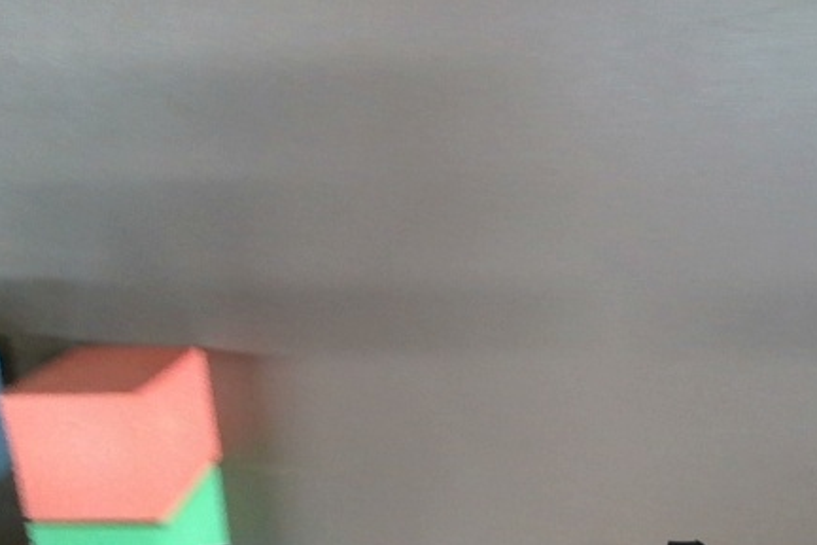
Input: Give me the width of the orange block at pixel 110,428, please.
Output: 9 centimetres
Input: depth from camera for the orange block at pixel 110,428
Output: 30 centimetres, roughly.
